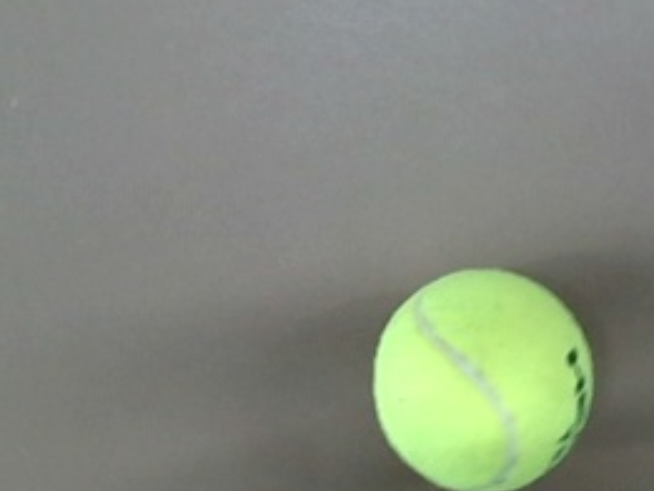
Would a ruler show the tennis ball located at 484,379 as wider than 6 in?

no

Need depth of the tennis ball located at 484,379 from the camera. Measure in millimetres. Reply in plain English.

Relative to the camera, the tennis ball located at 484,379 sits at a depth of 261 mm.

